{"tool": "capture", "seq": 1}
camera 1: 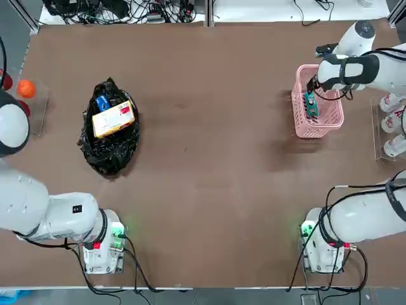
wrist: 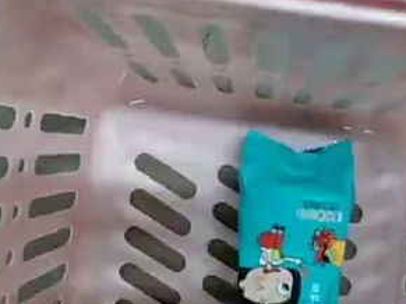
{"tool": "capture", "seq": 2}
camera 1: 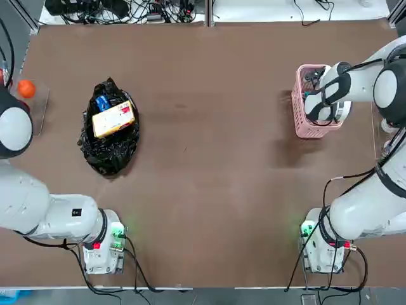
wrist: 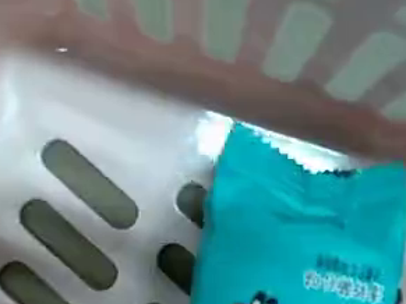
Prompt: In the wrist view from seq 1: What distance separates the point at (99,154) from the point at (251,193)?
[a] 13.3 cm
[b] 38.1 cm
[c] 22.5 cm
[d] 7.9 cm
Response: d

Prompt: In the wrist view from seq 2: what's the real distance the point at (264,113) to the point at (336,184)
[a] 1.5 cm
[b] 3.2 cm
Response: b

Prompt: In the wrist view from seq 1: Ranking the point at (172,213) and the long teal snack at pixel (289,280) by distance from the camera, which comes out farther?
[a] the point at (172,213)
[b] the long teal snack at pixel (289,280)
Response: a

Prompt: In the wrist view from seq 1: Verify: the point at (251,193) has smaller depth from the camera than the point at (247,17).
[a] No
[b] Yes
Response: a

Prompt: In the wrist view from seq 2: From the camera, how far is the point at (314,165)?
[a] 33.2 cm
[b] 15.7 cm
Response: b

